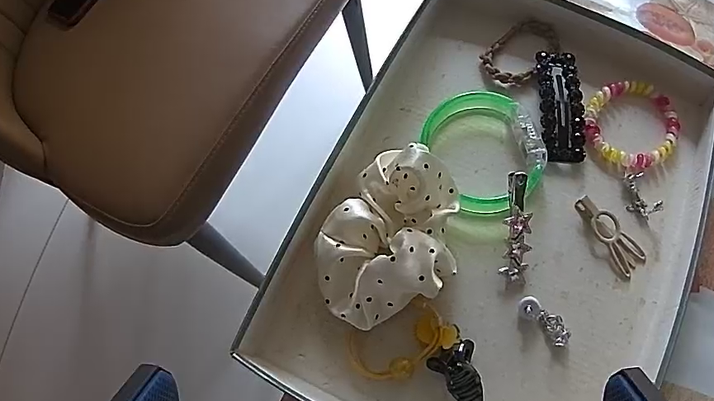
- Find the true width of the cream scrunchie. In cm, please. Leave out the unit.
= 6.5
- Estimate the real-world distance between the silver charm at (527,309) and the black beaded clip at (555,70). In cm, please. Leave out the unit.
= 15.6
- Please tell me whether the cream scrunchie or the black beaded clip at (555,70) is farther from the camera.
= black beaded clip
